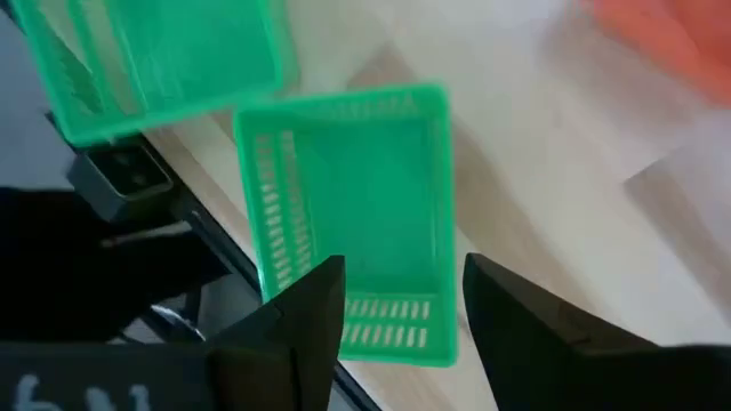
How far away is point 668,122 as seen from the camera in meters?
0.20

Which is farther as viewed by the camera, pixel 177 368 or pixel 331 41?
pixel 331 41

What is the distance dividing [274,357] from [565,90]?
217 millimetres

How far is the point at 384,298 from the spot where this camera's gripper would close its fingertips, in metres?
0.15

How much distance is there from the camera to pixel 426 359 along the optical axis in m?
0.20

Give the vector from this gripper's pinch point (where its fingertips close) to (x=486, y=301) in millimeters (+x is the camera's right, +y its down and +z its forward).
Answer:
(18, 4, -21)

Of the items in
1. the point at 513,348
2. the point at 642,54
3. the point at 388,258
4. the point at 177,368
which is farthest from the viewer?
the point at 388,258

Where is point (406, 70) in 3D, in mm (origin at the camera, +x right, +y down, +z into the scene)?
(24, -84, 225)

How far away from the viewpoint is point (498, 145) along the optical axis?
222 millimetres

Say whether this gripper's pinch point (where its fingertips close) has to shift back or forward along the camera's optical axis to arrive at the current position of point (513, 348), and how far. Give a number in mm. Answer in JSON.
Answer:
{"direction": "back", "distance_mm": 34}

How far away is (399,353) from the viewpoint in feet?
0.68

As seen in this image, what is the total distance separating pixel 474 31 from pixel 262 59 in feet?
0.44

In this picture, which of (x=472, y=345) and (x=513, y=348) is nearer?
(x=513, y=348)

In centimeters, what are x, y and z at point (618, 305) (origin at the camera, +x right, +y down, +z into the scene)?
(15.5, 6.1, 22.6)

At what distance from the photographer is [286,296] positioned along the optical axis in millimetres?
78

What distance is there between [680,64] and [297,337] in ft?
0.78

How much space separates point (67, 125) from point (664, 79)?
0.34m

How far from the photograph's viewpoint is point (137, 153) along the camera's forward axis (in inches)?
10.41

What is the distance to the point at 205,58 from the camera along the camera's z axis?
0.831 feet

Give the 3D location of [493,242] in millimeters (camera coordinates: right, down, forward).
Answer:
(81, 23, 236)

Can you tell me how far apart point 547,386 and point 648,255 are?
203 mm

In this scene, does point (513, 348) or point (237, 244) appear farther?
point (237, 244)

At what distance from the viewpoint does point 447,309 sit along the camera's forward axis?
0.21m

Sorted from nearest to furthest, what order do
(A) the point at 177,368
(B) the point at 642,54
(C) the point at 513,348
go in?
1. (A) the point at 177,368
2. (C) the point at 513,348
3. (B) the point at 642,54

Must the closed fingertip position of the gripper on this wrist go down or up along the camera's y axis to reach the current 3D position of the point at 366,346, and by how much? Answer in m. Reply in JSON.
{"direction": "down", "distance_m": 0.063}

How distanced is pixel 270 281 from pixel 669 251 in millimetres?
232

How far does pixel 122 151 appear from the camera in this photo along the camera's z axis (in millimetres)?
257
